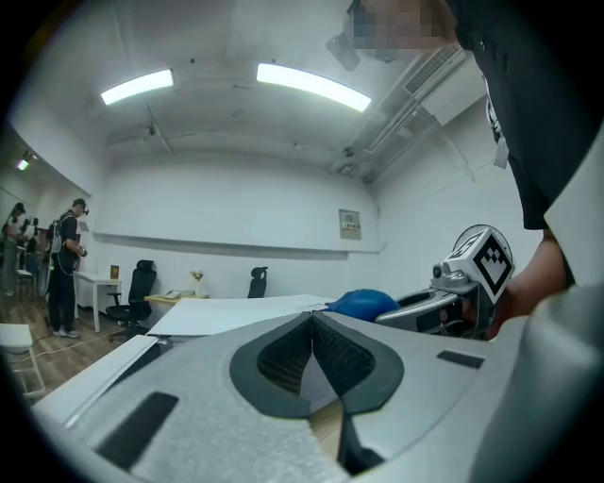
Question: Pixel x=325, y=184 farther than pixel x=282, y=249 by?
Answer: Roughly 0.40 meters

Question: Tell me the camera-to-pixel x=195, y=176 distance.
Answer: Roughly 1.89 meters

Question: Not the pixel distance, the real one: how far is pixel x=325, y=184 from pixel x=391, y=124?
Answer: Roughly 1.48 meters

